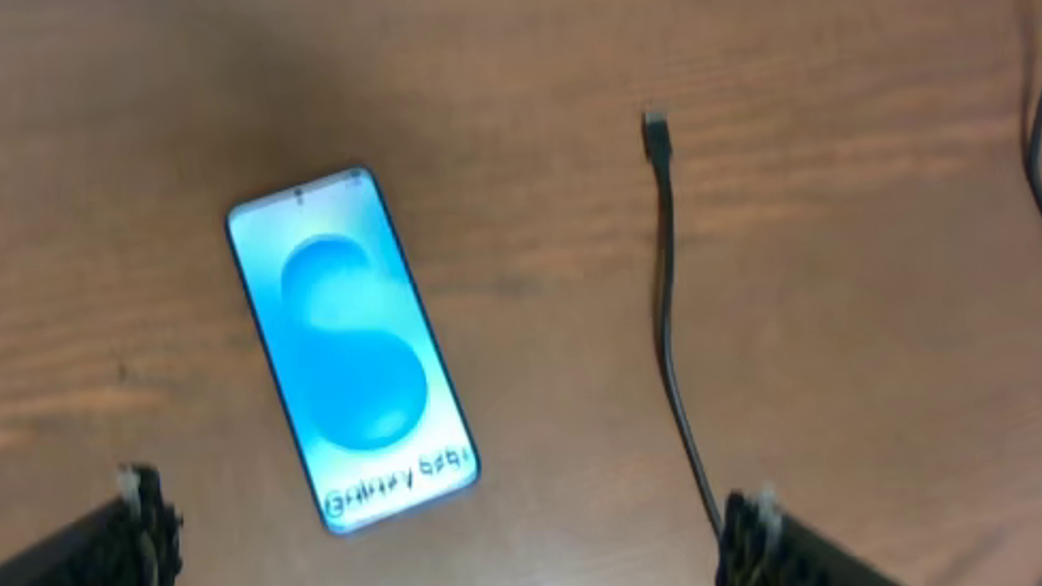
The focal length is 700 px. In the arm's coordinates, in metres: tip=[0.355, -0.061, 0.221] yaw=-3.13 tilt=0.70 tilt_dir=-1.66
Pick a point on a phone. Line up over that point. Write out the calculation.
Phone: at (354, 359)
Going straight down, the gripper lands at: (403, 485)
Gap right in the picture: about -0.024 m
Gap up in the picture: about 0.056 m
Picture right, in the arm's axes = (cos(yaw), sin(yaw)) = (cos(-3.13), sin(-3.13)) = (-1.000, -0.012)
Picture up, in the arm's axes = (-sin(yaw), cos(yaw)) = (0.012, -1.000)
Move = gap right * picture right + gap up * picture up = -0.024 * (-1.000, -0.012) + 0.056 * (0.012, -1.000) = (0.025, -0.056) m
New position = tip + move = (0.355, -0.061) + (0.025, -0.056) = (0.380, -0.117) m
Length of the move = sqrt(0.025^2 + (-0.056)^2) = 0.061 m
Lined up to begin with (within 0.02 m)? 0.061 >= 0.02, so no
